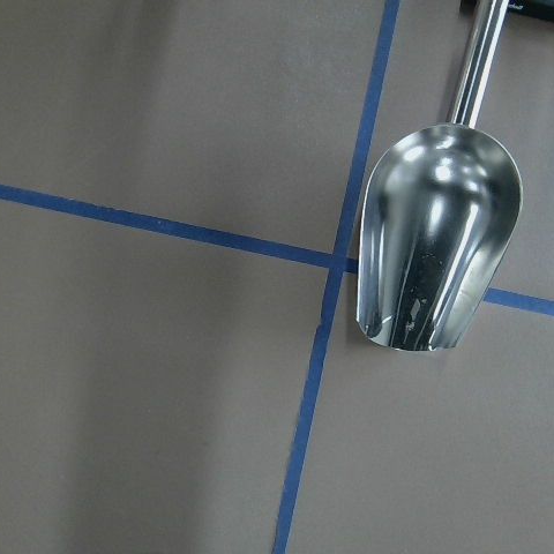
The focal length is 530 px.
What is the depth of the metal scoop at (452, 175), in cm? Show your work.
Real span ≈ 8.8 cm
Endpoints: (385, 153), (521, 198)
Span in the image = √((521 − 385)² + (198 − 153)²) = 143 px
Distance = focal length × real span / span in the image = 530 × 8.8 / 143 = 32.6 cm
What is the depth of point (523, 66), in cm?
37.9
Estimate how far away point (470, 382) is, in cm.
36.6
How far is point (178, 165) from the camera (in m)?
0.369
